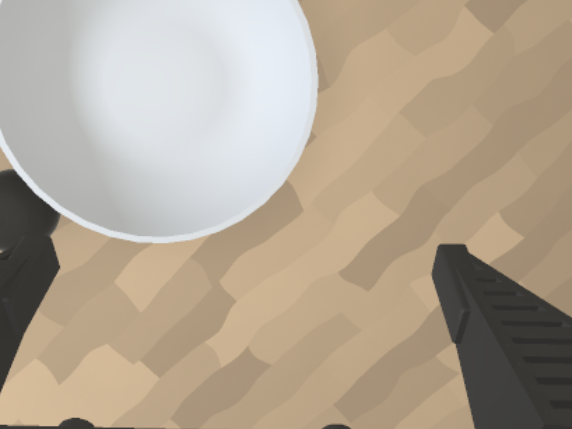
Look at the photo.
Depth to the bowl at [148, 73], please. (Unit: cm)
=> 25.4
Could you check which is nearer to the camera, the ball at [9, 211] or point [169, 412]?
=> ball at [9, 211]
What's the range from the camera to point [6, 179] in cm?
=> 23.7
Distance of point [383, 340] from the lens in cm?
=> 30.4
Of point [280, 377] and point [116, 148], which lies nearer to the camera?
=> point [116, 148]
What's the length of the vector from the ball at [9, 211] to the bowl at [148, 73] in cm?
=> 9.0
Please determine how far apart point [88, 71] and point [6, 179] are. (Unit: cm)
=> 6.4
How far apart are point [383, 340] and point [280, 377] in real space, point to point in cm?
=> 6.3
